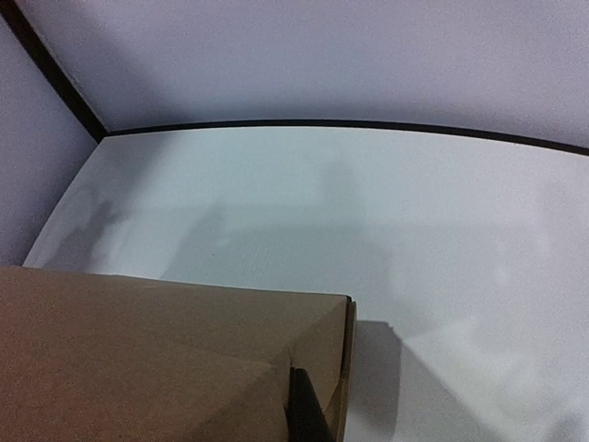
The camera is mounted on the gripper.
**Depth reading at the cardboard at x=166, y=351?
Options: 16 cm | 4 cm | 8 cm**
8 cm

**quick q: pixel x=257, y=85 farther from cam than pixel x=500, y=270?
Options: No | Yes**
Yes

**Looking at this photo, is pixel x=68, y=362 farther from the camera than pixel x=490, y=270?
Options: No | Yes**
No

**Which is farther out, pixel x=557, y=232 or pixel x=136, y=199?
Options: pixel x=557, y=232 | pixel x=136, y=199**
pixel x=136, y=199

**Depth reading at pixel x=463, y=145?
Options: 67 cm | 123 cm | 36 cm**
36 cm

**What's the distance between pixel x=490, y=270 and the cardboard at x=166, y=351?
Options: 61 cm | 30 cm | 15 cm**
30 cm

**how far apart pixel x=500, y=270 and pixel x=68, y=362
Options: 54 cm | 87 cm | 34 cm**
34 cm

